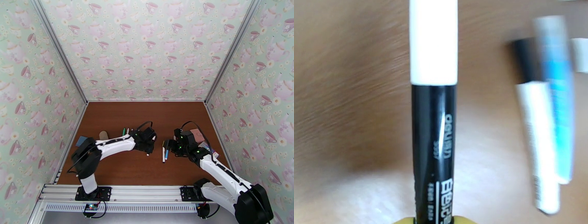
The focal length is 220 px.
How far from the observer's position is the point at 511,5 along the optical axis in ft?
0.456

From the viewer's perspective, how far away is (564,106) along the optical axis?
5.74 inches

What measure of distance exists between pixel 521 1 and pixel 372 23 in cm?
10.9

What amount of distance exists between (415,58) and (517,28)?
0.109m

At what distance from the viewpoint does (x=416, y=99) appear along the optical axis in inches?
2.60

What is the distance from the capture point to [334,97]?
11.6cm

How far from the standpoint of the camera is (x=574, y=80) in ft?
0.526

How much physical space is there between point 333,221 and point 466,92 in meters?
0.124

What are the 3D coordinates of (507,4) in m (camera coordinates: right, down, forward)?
(0.049, -0.077, 0.138)

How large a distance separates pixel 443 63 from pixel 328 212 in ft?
0.409

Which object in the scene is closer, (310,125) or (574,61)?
(310,125)

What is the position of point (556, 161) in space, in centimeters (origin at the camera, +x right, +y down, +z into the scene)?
(9.2, 3.9, 15.2)

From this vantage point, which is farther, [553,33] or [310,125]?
[553,33]

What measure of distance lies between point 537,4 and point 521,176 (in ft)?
0.445

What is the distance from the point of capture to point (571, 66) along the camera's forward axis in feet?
0.519

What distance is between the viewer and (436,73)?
63mm

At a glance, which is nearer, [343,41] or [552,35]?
[343,41]

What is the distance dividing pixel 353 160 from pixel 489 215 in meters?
0.106

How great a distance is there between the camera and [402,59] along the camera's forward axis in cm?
12.4

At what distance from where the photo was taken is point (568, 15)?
0.507 feet

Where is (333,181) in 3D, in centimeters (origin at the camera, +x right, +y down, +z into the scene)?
(-6.8, 4.3, 11.9)
